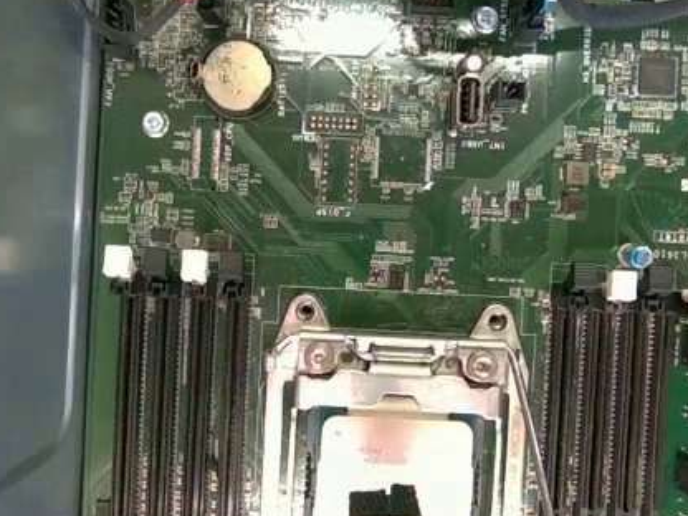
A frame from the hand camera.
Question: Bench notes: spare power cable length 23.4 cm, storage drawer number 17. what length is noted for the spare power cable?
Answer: 23.4 cm

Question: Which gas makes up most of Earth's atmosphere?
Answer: Nitrogen

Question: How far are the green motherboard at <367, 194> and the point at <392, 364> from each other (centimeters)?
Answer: 4.9

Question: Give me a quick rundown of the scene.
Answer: A green circuit board fills most of the view, with a processor socket in a metal frame at the lower middle and long dark slots on both sides of it. A round coin cell and various small connectors sit in the upper part, and a smooth blue-grey surface runs down the left side.

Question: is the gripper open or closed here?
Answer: It looks closed, with the black tips together at the bottom edge.

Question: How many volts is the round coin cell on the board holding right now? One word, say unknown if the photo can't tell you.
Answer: Unknown

